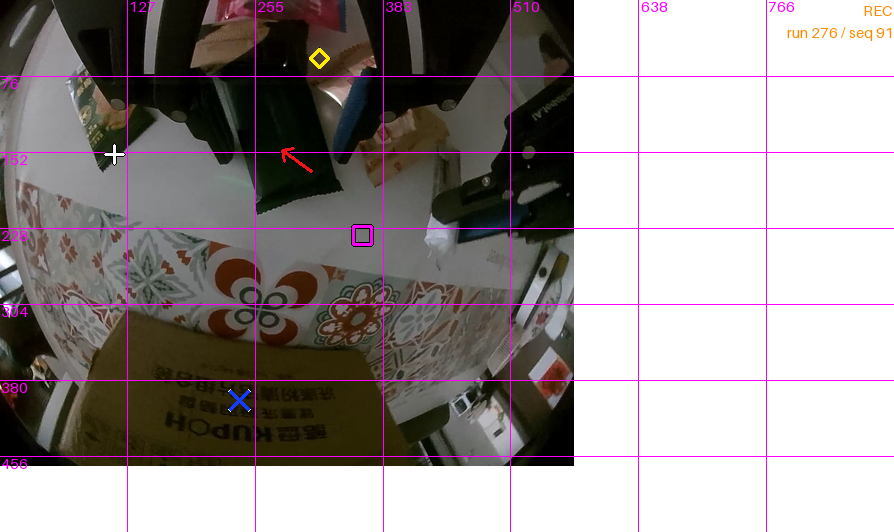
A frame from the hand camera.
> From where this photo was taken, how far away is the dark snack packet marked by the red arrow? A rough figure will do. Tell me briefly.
Maybe 0.11 meters.
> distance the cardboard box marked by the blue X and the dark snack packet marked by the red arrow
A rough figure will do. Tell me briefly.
Straight line: 0.16 meters.
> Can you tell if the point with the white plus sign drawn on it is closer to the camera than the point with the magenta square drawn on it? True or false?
true
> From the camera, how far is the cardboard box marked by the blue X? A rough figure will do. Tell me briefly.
Approximately 0.11 meters.
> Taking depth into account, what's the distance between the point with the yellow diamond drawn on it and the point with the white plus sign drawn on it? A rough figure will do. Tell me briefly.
~0.14 meters
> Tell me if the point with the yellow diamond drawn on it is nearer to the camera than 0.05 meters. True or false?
false
